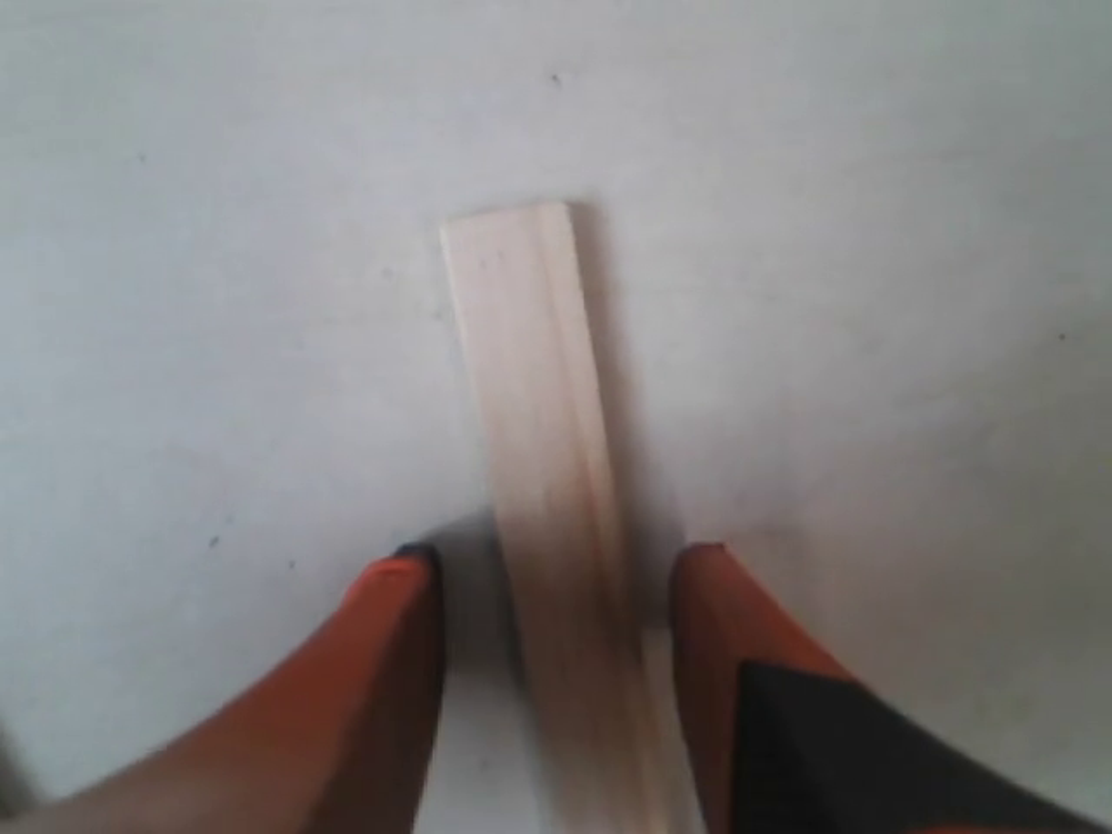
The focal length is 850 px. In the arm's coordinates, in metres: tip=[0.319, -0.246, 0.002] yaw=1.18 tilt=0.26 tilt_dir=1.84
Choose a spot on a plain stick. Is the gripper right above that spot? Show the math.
Plain stick: at (541, 471)
Spot straight below the gripper: (565, 606)
Offset right in the image ≈ -0.004 m
Offset up in the image ≈ 0.020 m
Image right, in the arm's axes = (cos(yaw), sin(yaw)) = (cos(1.18), sin(1.18)) = (0.381, 0.925)
Image up, in the arm's axes = (-sin(yaw), cos(yaw)) = (-0.925, 0.381)
Move = offset right × image right + offset up × image up = -0.004 × (0.381, 0.925) + 0.020 × (-0.925, 0.381) = (-0.020, 0.004) m
New position = tip + move = (0.319, -0.246) + (-0.020, 0.004) = (0.299, -0.242) m
Length of the move = √((-0.020)² + 0.004²) = 0.02040 m
Lined up (within 0.02 m)? 0.02040 ≥ 0.02, so no
